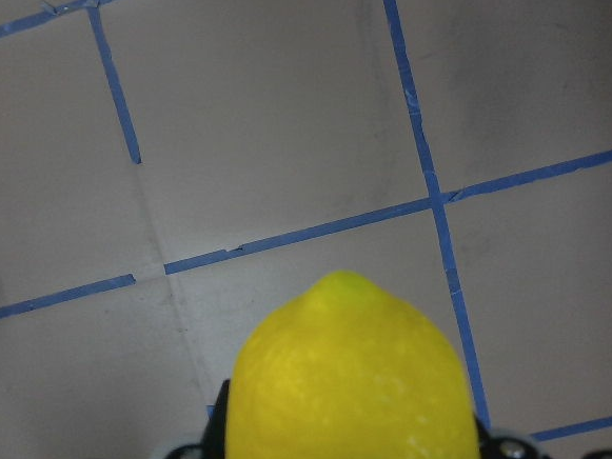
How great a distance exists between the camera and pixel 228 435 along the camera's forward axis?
114mm

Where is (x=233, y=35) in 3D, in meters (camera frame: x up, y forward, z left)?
(0.164, 0.411, 0.061)

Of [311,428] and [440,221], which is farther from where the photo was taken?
[440,221]

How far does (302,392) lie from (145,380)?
16.15 inches

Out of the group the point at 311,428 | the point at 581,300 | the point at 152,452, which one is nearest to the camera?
the point at 311,428

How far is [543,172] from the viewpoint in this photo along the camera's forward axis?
420 mm

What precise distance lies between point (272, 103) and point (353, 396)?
1.162 feet

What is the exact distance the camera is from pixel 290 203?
43.2 centimetres

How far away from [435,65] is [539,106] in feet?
0.309

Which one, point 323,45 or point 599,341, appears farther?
point 599,341

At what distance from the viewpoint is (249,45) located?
412mm

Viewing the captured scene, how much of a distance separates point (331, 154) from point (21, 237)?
29.3 cm

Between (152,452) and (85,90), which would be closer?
(85,90)

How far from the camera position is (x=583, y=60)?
0.405 metres

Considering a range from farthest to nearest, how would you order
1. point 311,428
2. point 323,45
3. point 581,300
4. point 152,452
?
point 152,452, point 581,300, point 323,45, point 311,428

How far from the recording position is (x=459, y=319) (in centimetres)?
44.4

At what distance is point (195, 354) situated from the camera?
45.8 centimetres

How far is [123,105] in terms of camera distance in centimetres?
42.4

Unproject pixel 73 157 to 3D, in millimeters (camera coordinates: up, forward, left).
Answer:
(64, 432, 207)

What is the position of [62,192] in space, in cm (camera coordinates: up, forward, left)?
(3.4, 43.8, 21.9)

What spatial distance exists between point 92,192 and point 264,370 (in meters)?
0.381

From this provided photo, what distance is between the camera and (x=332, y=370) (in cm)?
10.0

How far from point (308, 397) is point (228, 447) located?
2.8 centimetres
